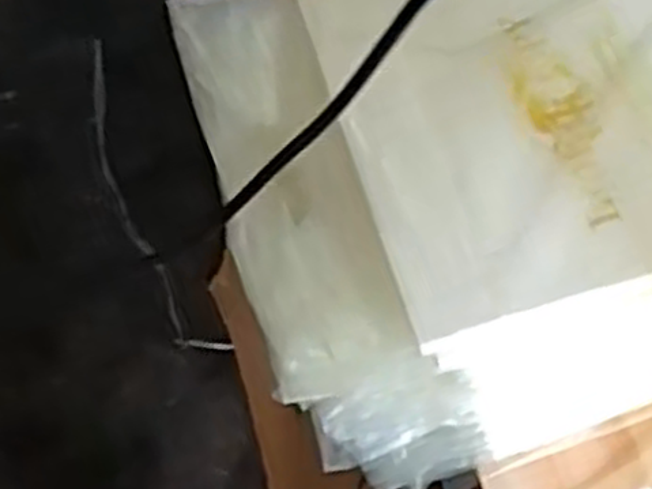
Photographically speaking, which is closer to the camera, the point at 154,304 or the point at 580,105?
the point at 580,105

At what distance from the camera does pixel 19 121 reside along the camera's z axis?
6.529 ft

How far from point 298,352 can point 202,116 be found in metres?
0.176

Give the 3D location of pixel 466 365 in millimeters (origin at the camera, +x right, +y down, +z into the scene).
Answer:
(79, 68, 554)

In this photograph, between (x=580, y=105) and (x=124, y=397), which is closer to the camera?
(x=580, y=105)

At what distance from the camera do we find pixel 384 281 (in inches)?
21.96

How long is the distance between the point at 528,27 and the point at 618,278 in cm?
18.1

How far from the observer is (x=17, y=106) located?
1969 mm

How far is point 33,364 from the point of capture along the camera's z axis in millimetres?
1632

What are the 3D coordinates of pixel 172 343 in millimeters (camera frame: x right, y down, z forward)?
(-240, 158, 1629)

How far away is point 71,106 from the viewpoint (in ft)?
6.539

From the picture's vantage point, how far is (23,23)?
1.855m

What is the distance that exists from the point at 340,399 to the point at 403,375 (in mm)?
39

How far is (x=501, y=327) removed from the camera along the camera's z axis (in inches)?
21.03

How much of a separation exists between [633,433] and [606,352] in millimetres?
109

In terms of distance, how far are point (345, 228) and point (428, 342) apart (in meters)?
0.091

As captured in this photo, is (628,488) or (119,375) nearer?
(628,488)

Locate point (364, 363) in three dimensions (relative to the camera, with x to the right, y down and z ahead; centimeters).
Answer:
(2.1, 6.3, 53.4)

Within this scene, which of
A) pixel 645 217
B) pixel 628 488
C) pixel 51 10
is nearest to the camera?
pixel 645 217

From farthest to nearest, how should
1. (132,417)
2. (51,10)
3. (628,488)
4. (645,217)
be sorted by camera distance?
(51,10)
(132,417)
(628,488)
(645,217)

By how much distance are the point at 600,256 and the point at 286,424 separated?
3.401 ft

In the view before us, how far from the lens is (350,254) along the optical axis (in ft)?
1.873

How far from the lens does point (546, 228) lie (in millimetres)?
549
